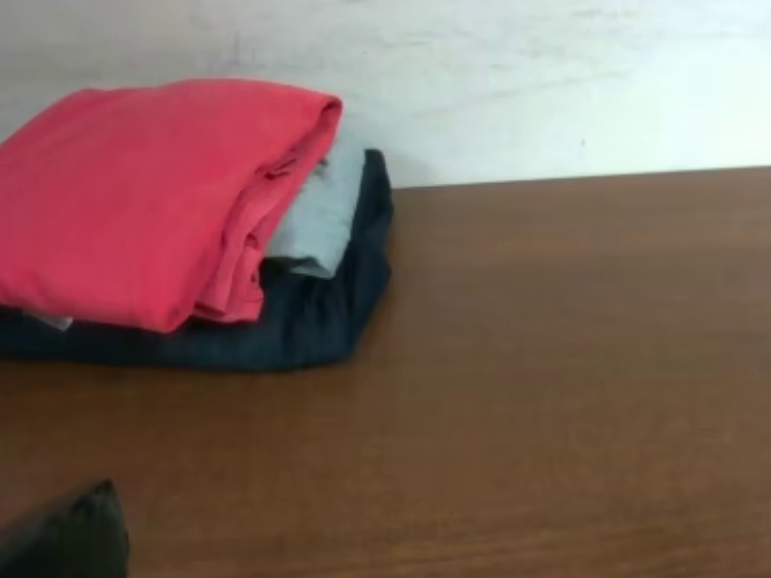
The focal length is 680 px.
### side-to-side offset of the navy garment seen at (318, 309) from fingertips
I need it in inches. Count right as positive.
-3.2

### hmm, the pale grey garment seen at (313, 230)... left of my hand or right?
left

### Report the distance the pale grey garment seen at (313, 230) lies ahead of the fingertips along the gripper's heading. I need it in inches.
12.3

### How far ahead of your fingertips is the navy garment seen at (318, 309), counting only the way the gripper faces (inches)?
10.9

